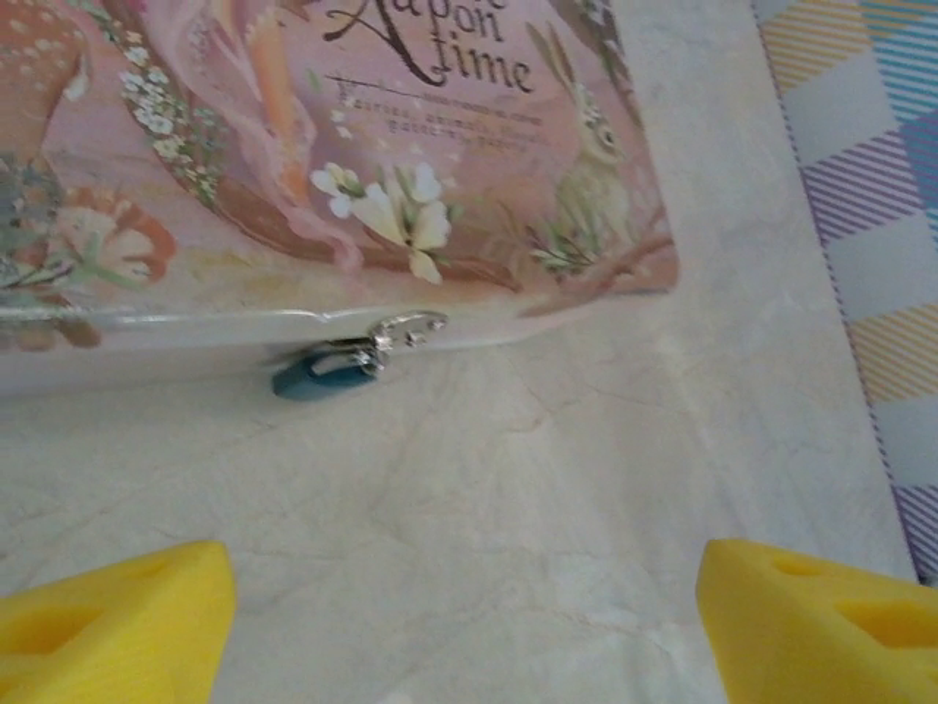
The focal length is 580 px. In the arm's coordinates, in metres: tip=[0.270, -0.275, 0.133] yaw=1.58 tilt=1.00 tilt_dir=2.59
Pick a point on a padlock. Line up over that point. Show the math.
Padlock: at (323, 377)
Where the gripper would land: (228, 564)
Gap right in the image ≈ 0.006 m
Gap up in the image ≈ 0.051 m
Image right, in the arm's axes = (cos(yaw), sin(yaw)) = (cos(1.58), sin(1.58)) = (-0.009, 1.000)
Image up, in the arm's axes = (-sin(yaw), cos(yaw)) = (-1.000, -0.009)
Move = gap right × image right + gap up × image up = 0.006 × (-0.009, 1.000) + 0.051 × (-1.000, -0.009) = (-0.051, 0.006) m
New position = tip + move = (0.270, -0.275) + (-0.051, 0.006) = (0.219, -0.269) m
Distance to move = √((-0.051)² + 0.006²) = 0.051 m
Lined up to begin with (within 0.02 m)? 0.051 ≥ 0.02, so no
